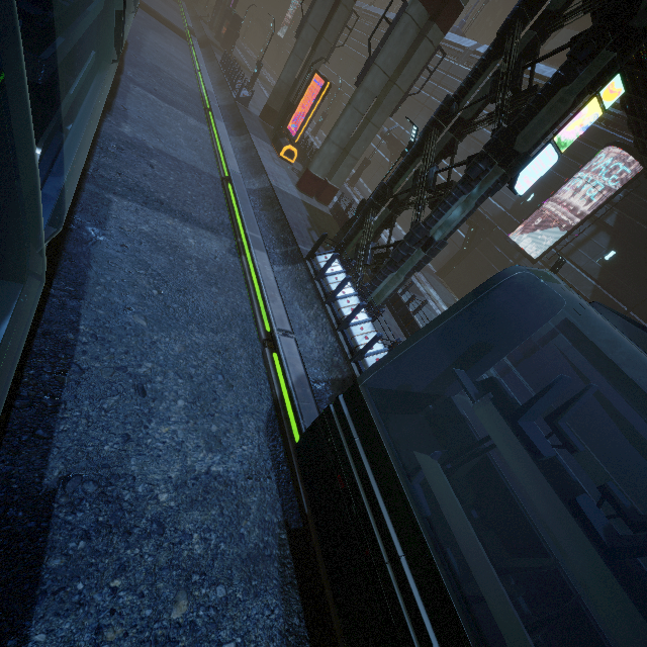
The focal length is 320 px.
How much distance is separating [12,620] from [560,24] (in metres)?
16.0

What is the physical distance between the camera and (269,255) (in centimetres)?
1271

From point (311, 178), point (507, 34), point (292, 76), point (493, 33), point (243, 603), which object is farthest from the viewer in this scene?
point (493, 33)

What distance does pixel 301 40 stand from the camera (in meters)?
21.5

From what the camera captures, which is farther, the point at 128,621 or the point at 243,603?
the point at 243,603

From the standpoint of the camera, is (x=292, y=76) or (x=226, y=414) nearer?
(x=226, y=414)

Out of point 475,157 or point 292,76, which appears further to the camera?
point 292,76

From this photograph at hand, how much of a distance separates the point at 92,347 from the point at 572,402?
319 inches

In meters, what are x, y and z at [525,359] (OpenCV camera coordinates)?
(11.92, 2.12, 19.12)

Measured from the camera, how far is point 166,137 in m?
15.0

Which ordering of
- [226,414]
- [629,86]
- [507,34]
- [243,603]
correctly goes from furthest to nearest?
[629,86], [507,34], [226,414], [243,603]

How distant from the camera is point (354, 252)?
13062mm

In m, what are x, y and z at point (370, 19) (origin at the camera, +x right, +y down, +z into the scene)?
(5.75, -37.15, 39.56)

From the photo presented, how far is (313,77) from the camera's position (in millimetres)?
19594

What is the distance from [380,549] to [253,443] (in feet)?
12.1

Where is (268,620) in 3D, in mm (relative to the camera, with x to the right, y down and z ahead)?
(-861, 4636, 5055)

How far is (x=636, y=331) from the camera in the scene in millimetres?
3451

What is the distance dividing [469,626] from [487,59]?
489 inches

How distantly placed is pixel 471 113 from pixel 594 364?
1429cm

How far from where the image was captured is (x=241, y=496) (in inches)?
239

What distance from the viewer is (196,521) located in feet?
17.7

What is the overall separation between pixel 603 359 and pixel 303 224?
641 inches

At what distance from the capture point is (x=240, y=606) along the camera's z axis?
16.3 ft
